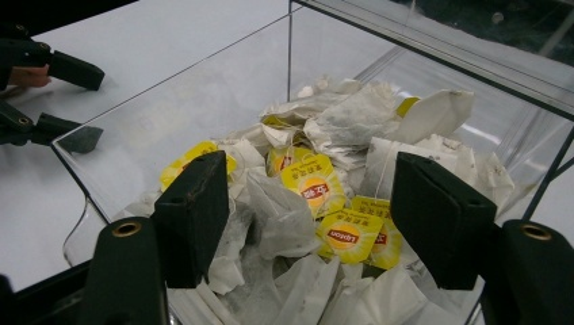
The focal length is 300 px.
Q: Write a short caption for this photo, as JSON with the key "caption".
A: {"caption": "A black gripper reaching into a clear box of tea bags with yellow Lipton tags"}
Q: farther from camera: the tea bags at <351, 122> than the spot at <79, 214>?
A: no
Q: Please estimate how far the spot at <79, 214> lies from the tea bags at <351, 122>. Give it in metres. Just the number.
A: 0.193
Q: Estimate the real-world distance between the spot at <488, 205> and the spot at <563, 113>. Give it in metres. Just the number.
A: 0.077
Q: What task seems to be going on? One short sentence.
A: The gripper seems to be picking a tea bag from the container.
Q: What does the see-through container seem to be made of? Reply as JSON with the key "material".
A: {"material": "clear plastic, probably acrylic"}
